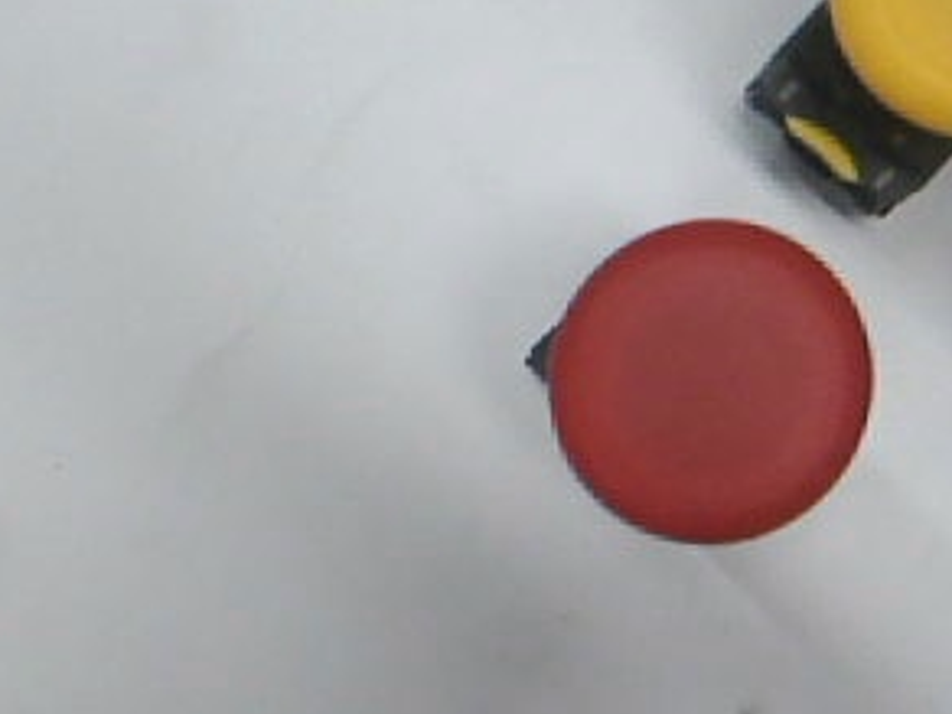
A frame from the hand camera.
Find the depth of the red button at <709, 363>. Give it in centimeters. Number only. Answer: 18.8
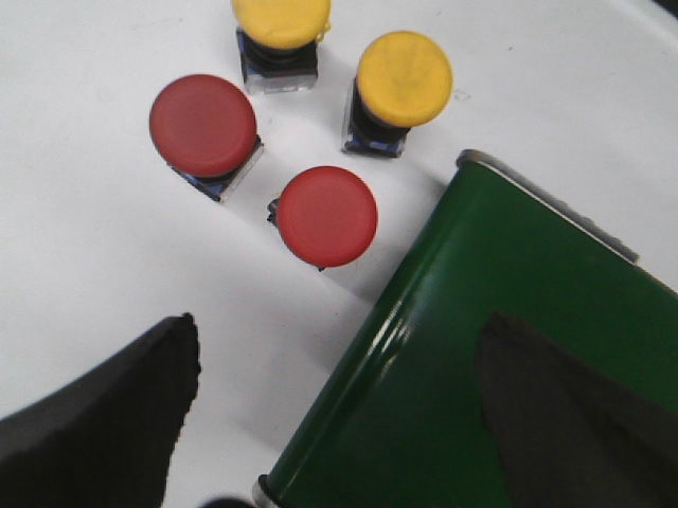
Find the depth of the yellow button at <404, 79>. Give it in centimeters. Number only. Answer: 20.3
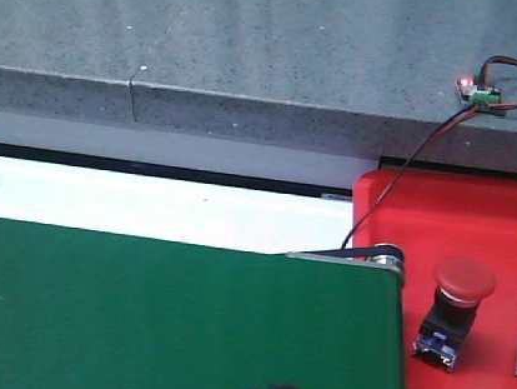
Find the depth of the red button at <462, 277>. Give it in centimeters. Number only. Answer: 38.8
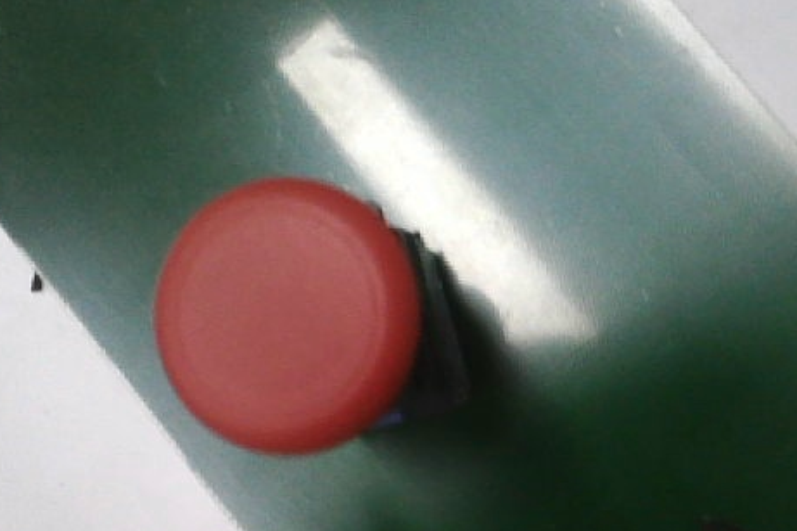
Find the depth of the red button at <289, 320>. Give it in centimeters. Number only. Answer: 10.6
